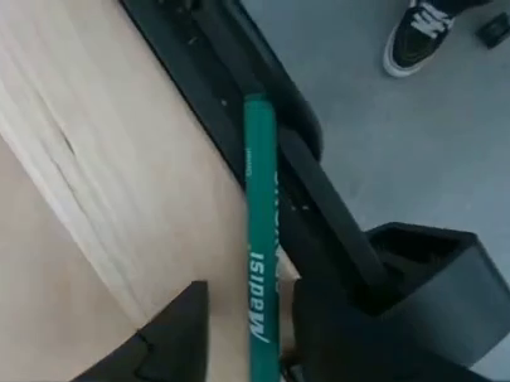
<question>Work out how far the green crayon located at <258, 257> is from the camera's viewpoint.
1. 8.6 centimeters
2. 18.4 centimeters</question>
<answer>1.</answer>
